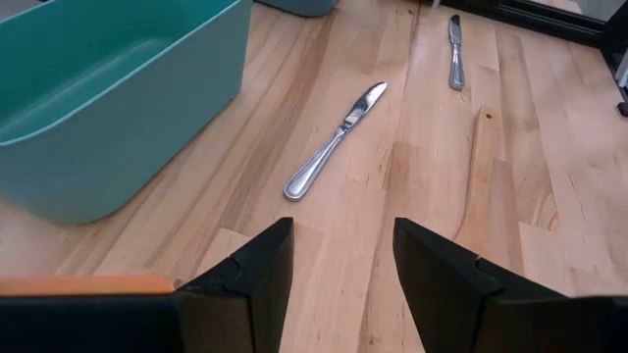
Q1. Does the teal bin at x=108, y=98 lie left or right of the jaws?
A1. In the photo, the teal bin at x=108, y=98 is found to the left of the gripper.

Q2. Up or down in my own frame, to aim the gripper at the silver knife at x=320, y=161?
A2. For pointing at the silver knife at x=320, y=161, the required vertical shift in gripper coordinates is down.

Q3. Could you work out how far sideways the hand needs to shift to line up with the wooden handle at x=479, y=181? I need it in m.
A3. Seen from the wrist camera, the wooden handle at x=479, y=181 is offset from the fingertips by 0.163 m right.

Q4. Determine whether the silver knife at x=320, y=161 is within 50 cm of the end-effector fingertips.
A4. yes

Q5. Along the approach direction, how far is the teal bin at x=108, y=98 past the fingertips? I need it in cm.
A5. Depth-wise, along the approach, the teal bin at x=108, y=98 lies in front of the fingers by 9.1 cm.

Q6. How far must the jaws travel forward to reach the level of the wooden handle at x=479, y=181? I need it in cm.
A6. Along the tool axis, the wooden handle at x=479, y=181 sits beyond the tool tip by 22.1 cm.

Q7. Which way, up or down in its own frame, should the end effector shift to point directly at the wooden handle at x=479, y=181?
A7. For pointing at the wooden handle at x=479, y=181, the required vertical shift in the gripper's own frame is down.

